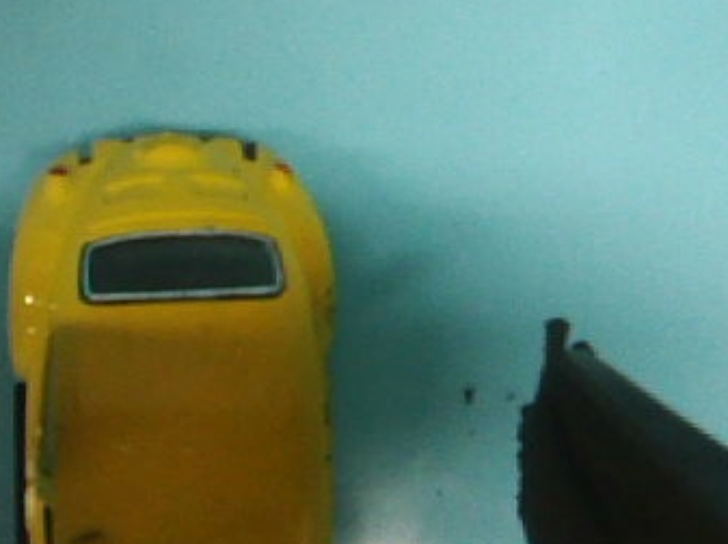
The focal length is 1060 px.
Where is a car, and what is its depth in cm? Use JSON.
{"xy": [173, 275], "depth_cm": 14.0}
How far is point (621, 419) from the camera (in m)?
0.098
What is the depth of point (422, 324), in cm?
17.9
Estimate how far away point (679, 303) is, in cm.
18.6
